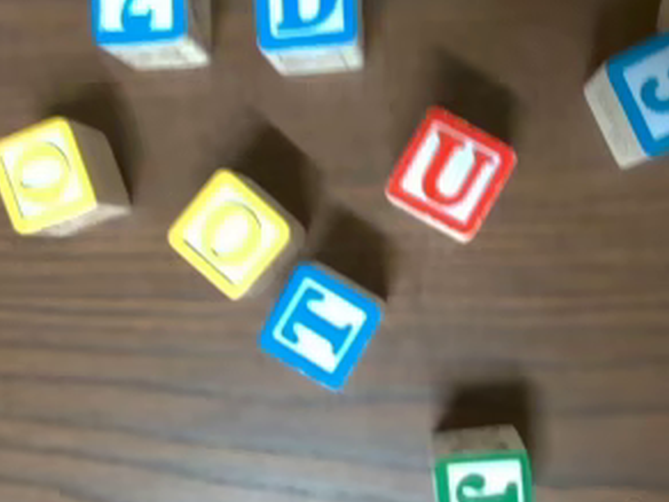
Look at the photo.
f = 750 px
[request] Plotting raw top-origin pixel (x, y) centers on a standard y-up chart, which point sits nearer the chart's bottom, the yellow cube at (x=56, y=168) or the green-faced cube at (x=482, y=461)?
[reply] the yellow cube
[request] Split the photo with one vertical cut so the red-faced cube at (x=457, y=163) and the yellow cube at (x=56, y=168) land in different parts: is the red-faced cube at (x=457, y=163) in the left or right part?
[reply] right
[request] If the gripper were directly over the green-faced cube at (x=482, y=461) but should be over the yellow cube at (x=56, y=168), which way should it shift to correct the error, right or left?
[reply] left
